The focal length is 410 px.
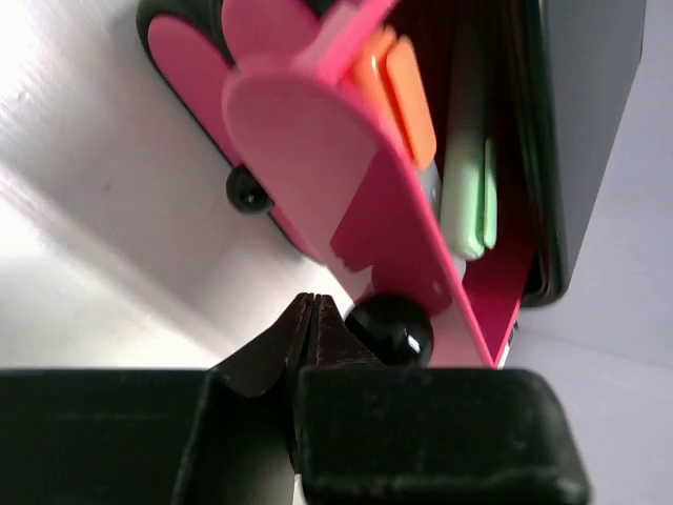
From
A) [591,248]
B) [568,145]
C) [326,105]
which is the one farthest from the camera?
[591,248]

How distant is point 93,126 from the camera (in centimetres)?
19.6

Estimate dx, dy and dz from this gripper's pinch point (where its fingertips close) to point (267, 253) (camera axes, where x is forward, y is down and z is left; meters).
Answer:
(0.145, -0.019, 0.038)

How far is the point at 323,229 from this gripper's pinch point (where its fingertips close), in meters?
0.037

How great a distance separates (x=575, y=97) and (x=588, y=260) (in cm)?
57.8

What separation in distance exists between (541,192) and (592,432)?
792mm

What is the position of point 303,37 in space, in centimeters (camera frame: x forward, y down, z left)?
(14.4, -7.7, 0.9)

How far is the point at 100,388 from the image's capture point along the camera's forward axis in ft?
0.109

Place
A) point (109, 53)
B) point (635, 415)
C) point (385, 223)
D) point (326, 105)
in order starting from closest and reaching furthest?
1. point (326, 105)
2. point (385, 223)
3. point (109, 53)
4. point (635, 415)

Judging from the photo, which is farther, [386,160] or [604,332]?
[604,332]

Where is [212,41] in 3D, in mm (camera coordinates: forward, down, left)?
(173, -91, 49)

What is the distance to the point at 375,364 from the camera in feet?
0.272

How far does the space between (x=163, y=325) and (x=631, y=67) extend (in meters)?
0.315

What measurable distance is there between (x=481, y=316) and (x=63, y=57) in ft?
0.755

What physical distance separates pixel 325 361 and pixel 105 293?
0.172 metres

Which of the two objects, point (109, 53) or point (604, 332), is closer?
point (109, 53)

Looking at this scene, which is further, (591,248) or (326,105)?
(591,248)

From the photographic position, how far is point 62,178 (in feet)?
0.621

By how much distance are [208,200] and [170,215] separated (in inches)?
1.04

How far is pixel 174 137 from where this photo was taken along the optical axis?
22.8 centimetres

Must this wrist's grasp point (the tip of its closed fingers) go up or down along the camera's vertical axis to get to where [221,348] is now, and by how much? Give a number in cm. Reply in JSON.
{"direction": "down", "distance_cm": 4.5}

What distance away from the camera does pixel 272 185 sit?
115mm

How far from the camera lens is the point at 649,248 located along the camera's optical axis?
55.3 centimetres

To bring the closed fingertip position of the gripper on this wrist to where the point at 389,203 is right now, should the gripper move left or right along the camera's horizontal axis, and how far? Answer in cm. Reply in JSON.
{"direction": "right", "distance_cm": 2.0}

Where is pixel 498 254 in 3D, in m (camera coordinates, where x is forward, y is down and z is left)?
(0.209, -0.001, -0.087)

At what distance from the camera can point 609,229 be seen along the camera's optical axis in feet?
1.845

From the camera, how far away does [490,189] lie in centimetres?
16.1
